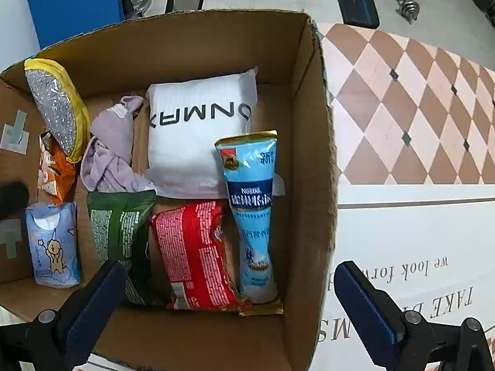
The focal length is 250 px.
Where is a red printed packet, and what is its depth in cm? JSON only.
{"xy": [194, 252], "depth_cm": 20.9}
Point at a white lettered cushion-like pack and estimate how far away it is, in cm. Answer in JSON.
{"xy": [200, 134], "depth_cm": 19.2}
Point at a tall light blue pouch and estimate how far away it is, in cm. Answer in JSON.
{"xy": [253, 215], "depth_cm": 18.5}
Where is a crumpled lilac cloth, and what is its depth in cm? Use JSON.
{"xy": [111, 154], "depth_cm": 22.4}
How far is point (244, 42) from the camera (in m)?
0.184
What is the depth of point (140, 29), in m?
0.164
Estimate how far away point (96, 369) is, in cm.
25.7
